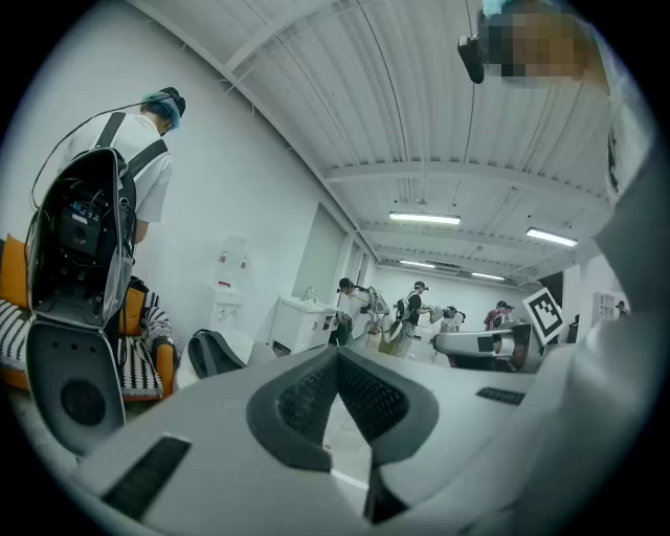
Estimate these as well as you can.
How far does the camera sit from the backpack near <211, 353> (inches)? 32.7 in
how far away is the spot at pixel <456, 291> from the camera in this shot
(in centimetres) 438.8 cm
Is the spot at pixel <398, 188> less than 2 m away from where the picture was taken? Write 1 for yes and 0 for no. 0
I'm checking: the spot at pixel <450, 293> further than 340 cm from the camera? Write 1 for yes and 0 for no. 1
